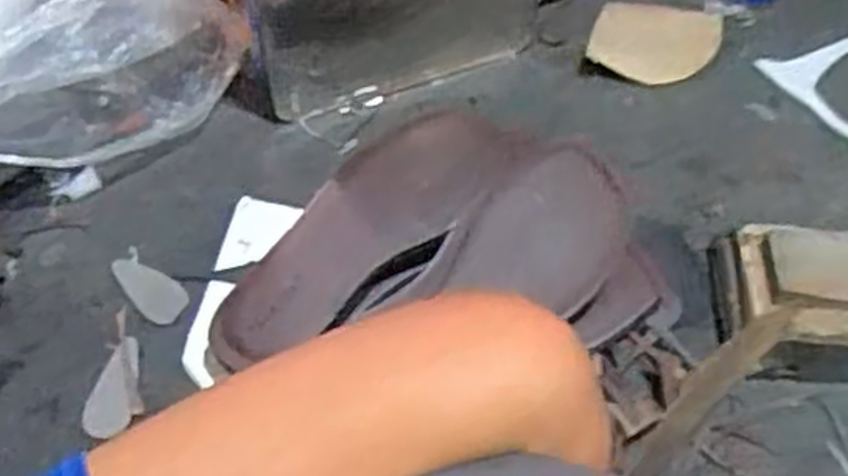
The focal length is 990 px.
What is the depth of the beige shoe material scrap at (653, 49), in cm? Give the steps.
Opposite edges: (589, 34), (718, 53)
Actual size: about 11.3 cm
Size in the image = sqrt((718 - 589)^2 + (53 - 34)^2) = 130 px
Depth = focal length * actual size / size in the image = 990 * 11.3 / 130 = 86.1 cm
